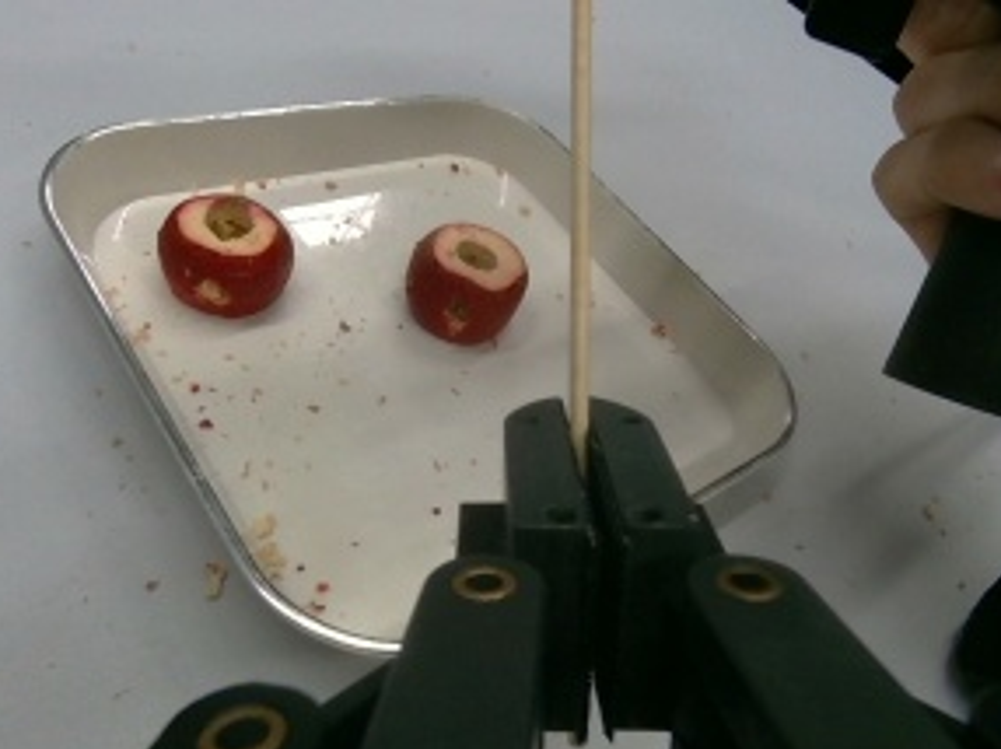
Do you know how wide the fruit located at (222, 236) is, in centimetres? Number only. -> 2.8
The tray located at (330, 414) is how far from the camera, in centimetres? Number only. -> 16.8
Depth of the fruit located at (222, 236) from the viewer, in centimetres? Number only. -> 17.5
